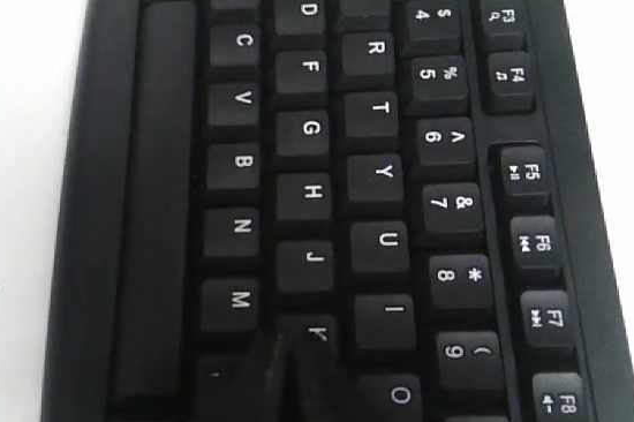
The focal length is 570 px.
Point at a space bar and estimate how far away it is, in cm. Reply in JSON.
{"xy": [156, 233], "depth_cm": 15.0}
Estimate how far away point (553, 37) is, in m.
0.16
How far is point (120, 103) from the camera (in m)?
0.17
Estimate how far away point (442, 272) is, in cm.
14.0
